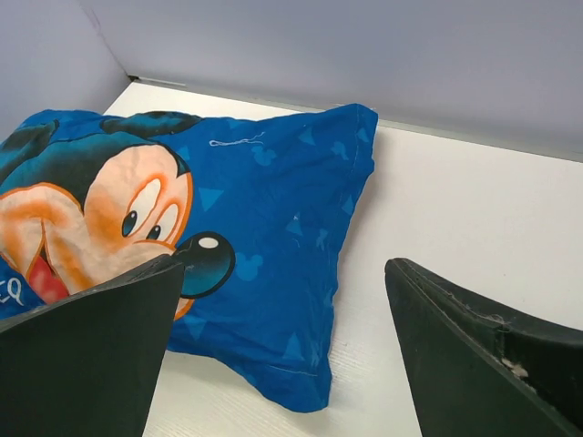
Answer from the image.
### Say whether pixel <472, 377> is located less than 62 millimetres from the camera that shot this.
No

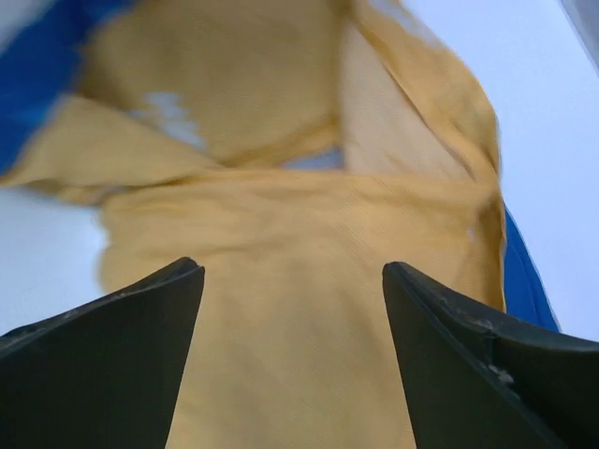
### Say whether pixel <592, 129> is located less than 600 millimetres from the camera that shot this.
Yes

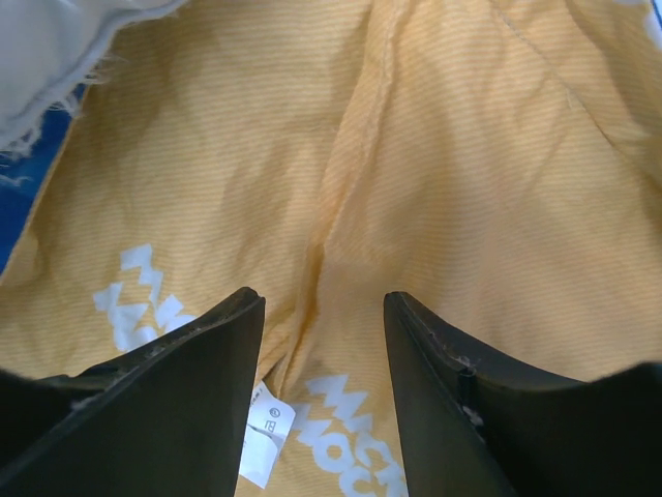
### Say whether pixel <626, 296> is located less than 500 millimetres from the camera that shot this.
Yes

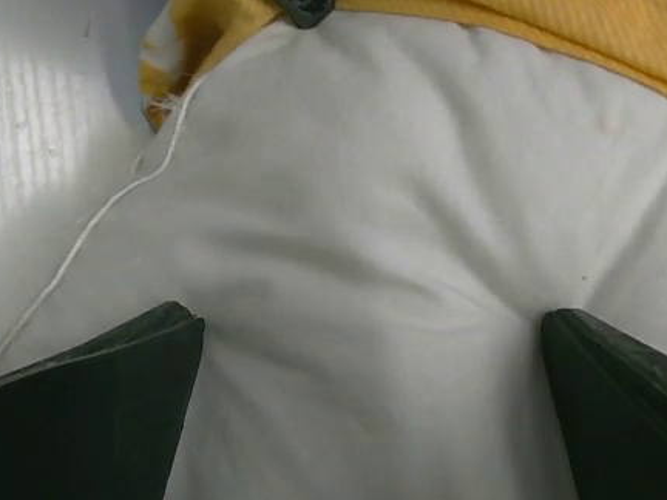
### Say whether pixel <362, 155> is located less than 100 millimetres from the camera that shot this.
No

